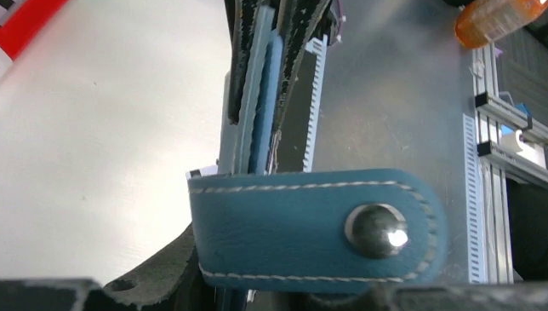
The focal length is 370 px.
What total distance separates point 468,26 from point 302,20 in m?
0.839

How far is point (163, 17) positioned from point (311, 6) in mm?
431

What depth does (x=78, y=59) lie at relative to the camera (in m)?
0.409

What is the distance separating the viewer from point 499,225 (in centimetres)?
72.0

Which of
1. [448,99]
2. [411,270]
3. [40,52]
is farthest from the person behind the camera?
[448,99]

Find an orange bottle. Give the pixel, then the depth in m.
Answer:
(510, 5), 0.737 m

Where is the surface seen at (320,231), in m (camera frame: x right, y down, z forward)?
(0.008, 0.013, 0.064)

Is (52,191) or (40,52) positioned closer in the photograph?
(52,191)

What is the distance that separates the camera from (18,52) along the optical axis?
0.355m

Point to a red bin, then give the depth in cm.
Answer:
(37,0), 36.2 cm

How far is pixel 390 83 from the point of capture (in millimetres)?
677

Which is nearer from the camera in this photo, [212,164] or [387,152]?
[212,164]

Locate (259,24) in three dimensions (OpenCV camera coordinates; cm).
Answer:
(-0.4, -3.6, 10.1)

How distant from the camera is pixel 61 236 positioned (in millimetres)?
351

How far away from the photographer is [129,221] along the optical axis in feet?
1.275

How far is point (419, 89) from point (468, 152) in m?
0.156

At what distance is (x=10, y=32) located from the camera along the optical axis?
0.341 m

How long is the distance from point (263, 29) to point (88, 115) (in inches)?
14.23

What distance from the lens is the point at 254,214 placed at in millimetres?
67
